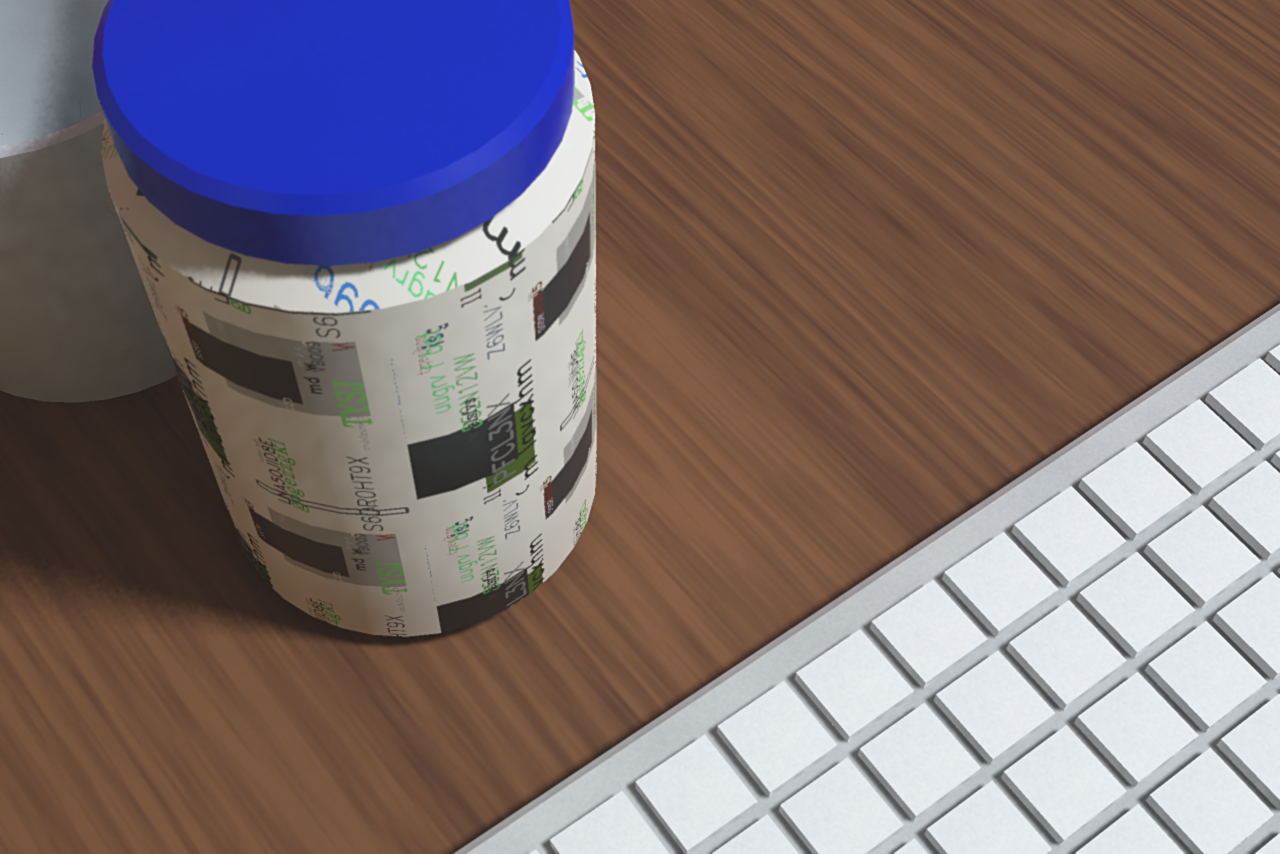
I want to know how far the jar at pixel 370,284 is from the camera. Round it. 24 cm
Estimate how far from the lens the spot at pixel 452,10 is. Round it. 25 cm
How far back from the lens is the spot at pixel 931,128? Round it. 42 cm
Depth to the spot at pixel 379,171, please. Round it. 23 cm
Need depth of the spot at pixel 653,48 from the camera. Round it. 43 cm
How far back from the lens is the spot at pixel 961,753? Round it. 31 cm
